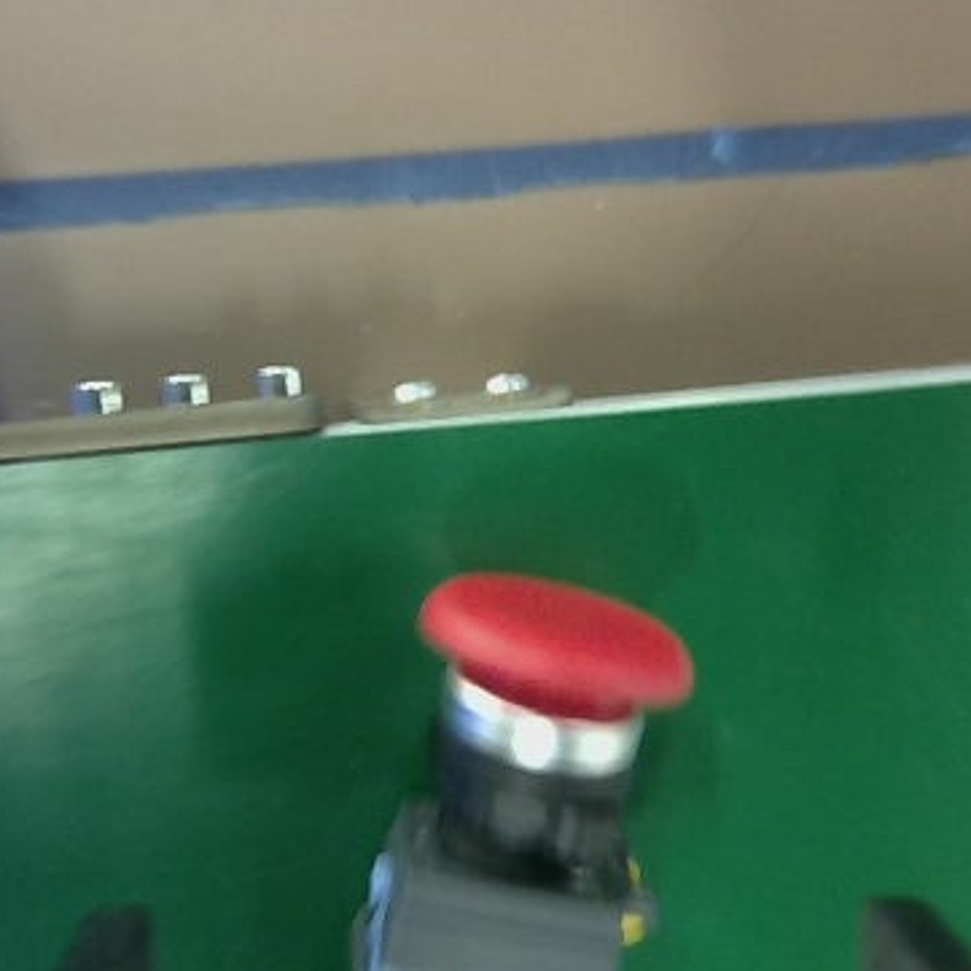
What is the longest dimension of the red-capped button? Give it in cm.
Around 4.5cm, longest side.
